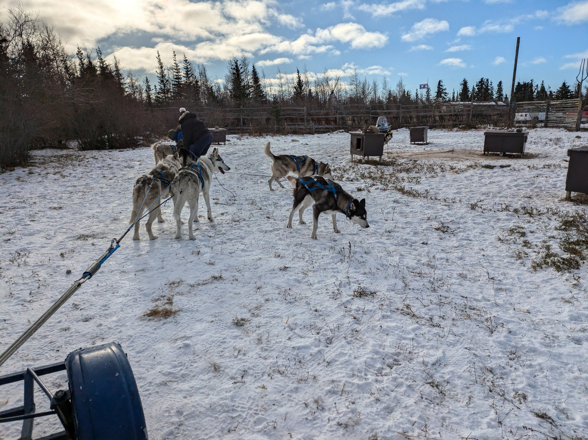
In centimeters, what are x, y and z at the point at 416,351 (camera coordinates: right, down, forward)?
(109, 118, 283)

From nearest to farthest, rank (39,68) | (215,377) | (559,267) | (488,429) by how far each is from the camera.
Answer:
(488,429) → (215,377) → (559,267) → (39,68)

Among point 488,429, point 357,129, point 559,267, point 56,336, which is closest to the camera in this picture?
point 488,429

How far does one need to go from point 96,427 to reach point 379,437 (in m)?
1.66

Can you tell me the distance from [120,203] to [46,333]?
5.21 metres

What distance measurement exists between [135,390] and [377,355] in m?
1.98

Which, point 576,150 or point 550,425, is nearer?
point 550,425

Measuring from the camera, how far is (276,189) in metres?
9.17

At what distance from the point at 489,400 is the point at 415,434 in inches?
27.9

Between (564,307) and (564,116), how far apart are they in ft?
71.7

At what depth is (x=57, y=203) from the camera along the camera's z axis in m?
7.50

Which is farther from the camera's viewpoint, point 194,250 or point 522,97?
point 522,97

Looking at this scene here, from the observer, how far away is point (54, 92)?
12750 mm

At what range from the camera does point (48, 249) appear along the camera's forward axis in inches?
196

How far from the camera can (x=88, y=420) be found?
138cm

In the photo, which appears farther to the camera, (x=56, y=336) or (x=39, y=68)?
(x=39, y=68)

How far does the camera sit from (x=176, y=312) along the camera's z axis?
132 inches

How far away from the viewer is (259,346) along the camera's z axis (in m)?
2.87

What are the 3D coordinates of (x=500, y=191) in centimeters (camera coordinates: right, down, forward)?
(523, -71, 802)

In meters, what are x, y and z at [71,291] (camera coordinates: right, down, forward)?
(-1.34, 0.43, 1.91)

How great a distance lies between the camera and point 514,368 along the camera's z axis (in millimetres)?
2650

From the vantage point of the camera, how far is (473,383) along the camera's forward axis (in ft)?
8.18

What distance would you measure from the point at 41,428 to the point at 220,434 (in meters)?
1.17
